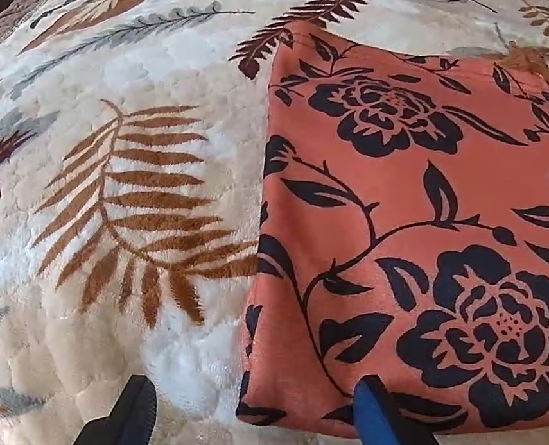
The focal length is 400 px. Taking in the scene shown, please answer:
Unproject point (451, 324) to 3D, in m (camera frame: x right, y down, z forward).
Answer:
(0.063, 0.034, 0.126)

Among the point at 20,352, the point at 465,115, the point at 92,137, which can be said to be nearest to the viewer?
the point at 20,352

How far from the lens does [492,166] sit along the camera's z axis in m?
0.17

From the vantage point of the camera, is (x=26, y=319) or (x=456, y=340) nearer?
(x=456, y=340)

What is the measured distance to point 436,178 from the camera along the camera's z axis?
16.4 centimetres

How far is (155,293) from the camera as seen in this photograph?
6.39 inches

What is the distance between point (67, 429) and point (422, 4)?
0.46 metres

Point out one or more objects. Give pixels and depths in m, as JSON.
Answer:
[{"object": "orange floral garment", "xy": [496, 238], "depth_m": 0.145}]

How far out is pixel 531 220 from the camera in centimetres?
15.0

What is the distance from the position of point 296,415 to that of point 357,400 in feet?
0.08

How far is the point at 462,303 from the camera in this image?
13.0cm

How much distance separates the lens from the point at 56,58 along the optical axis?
33.6 cm

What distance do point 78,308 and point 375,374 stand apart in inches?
4.98

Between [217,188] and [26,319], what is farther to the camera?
[217,188]

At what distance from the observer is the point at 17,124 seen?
262 mm

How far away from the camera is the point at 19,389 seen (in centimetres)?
13.6

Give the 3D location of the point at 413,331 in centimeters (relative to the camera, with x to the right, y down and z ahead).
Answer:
(4.9, 3.6, 12.7)

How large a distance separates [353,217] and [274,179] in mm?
37
